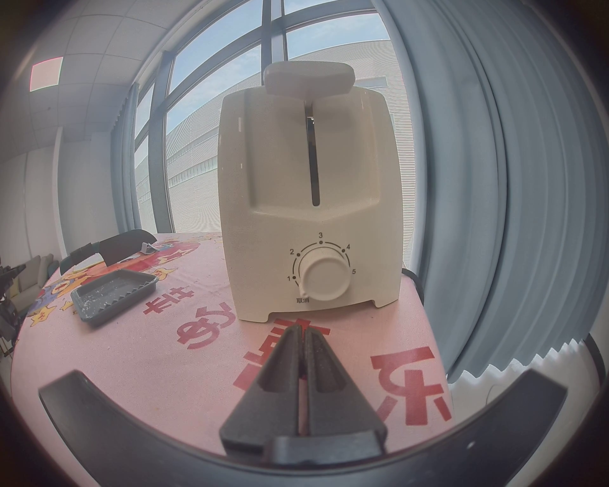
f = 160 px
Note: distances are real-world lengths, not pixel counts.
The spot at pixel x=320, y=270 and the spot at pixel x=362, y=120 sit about 3.9 inches from each other.
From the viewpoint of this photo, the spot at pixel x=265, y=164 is 3.5 inches away.
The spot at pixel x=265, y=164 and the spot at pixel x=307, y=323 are 4.2 inches apart.
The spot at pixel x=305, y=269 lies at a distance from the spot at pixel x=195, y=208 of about 56.3 inches.
